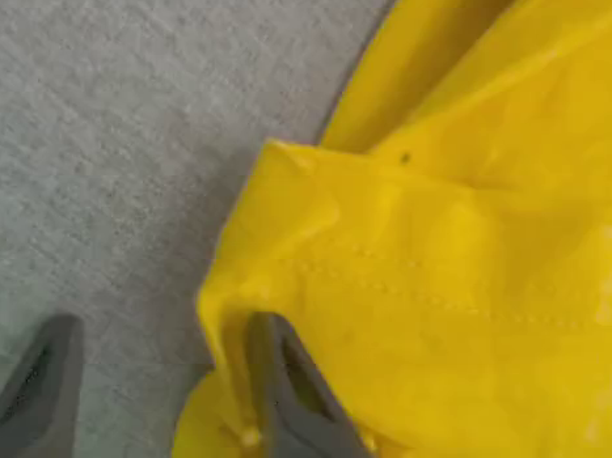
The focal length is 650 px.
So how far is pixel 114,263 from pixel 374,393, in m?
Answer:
roughly 0.049 m
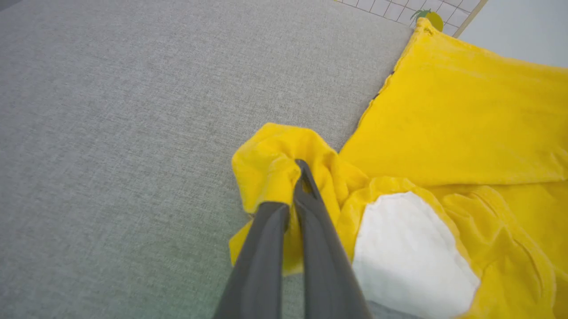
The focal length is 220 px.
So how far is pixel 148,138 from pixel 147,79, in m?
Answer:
roughly 0.055 m
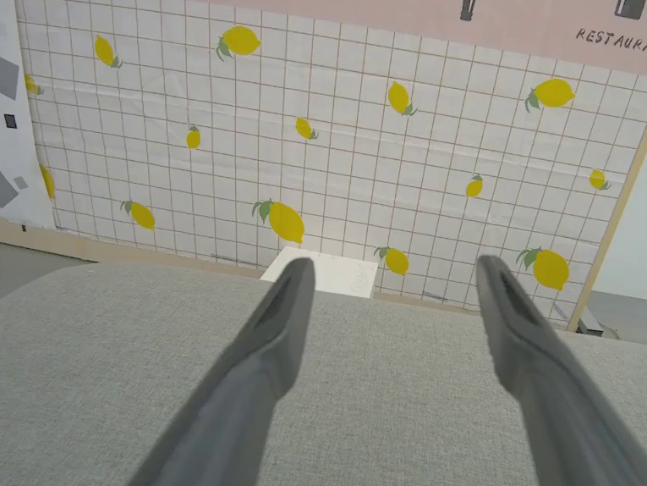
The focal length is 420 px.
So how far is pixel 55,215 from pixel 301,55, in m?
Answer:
roughly 0.736 m
